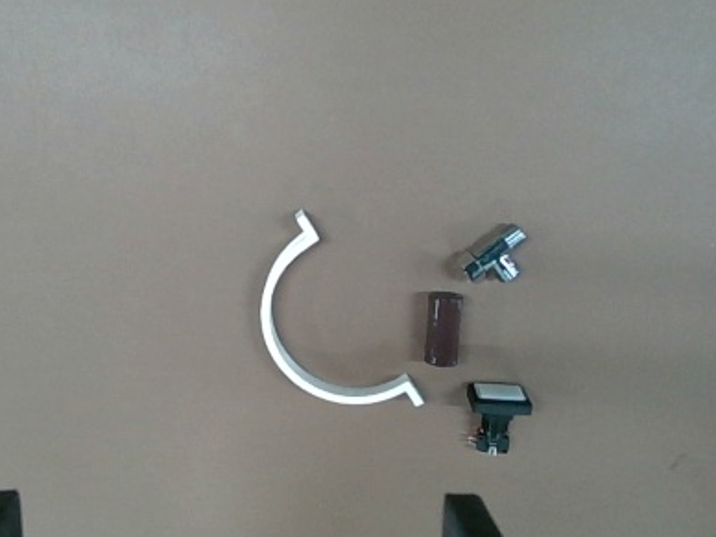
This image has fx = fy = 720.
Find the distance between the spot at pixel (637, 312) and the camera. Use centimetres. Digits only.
65.6
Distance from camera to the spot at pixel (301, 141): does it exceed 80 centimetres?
nope
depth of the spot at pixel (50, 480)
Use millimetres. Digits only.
661
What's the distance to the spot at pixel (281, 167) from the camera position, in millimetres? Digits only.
616
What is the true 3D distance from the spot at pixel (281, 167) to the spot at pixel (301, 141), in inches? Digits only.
1.1
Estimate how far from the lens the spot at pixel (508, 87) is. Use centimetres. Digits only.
61.3
